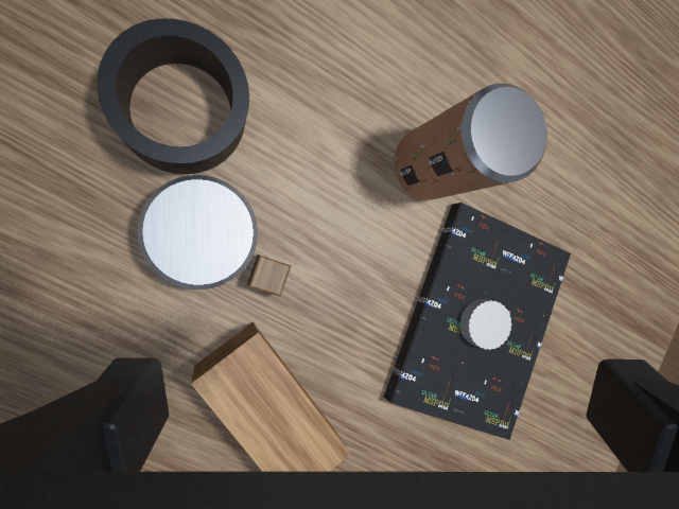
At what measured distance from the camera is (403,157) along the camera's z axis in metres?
0.37

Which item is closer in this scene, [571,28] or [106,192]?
[106,192]

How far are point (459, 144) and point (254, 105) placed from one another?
0.18 metres

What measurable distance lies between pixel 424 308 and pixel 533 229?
146 millimetres

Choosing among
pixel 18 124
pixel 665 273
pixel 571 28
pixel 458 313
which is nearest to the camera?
pixel 18 124

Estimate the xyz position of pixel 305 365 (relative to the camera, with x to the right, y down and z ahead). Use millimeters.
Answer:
(-30, 96, 379)

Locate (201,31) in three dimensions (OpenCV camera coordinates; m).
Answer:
(-0.097, -0.156, 0.306)

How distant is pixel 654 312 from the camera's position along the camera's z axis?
0.48 m

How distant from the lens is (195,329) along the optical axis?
13.97 inches

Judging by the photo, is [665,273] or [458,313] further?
[665,273]

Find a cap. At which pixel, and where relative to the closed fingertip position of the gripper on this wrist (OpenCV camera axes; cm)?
(486,323), offset (12.1, 3.0, 28.7)

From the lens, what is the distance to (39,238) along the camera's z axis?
324 millimetres

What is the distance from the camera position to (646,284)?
47.9cm

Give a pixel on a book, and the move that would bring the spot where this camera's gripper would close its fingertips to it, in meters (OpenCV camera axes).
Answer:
[438,340], offset (0.080, 0.046, 0.291)

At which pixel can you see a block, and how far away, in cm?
[268, 275], 34.4 cm

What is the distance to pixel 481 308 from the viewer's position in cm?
38.9

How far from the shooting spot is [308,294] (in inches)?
14.92

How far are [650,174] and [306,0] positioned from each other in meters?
0.40

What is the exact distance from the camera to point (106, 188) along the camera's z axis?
1.101ft

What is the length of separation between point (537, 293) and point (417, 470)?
20.2 cm

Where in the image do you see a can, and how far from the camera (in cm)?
(197, 232), 32.1 cm
